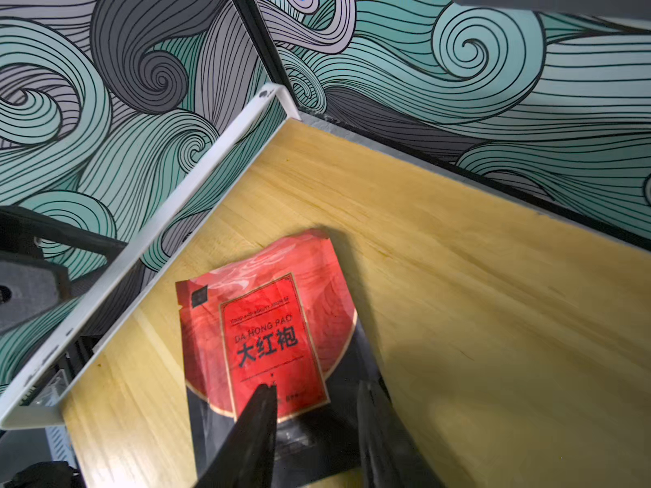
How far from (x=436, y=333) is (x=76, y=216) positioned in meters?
0.634

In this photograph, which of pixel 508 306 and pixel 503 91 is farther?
pixel 503 91

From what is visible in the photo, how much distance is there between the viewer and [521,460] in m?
0.083

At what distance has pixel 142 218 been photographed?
576 mm

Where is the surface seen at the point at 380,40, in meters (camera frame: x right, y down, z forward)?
(0.083, -0.294, 0.425)

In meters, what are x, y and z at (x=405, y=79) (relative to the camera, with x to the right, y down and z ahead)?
(0.129, -0.249, 0.450)

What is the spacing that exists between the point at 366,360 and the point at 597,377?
0.067 metres

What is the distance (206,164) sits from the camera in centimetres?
14.8

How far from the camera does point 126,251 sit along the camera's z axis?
0.138 m

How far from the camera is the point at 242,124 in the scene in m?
0.151

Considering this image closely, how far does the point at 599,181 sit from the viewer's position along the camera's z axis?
38.6 cm

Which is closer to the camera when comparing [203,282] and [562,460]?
[562,460]

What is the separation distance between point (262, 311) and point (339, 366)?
0.038m

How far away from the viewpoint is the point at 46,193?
439 mm

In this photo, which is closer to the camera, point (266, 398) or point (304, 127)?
point (266, 398)

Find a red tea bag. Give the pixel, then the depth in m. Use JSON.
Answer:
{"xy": [265, 322], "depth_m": 0.113}

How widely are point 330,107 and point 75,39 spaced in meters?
0.452

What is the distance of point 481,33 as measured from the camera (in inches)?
13.21
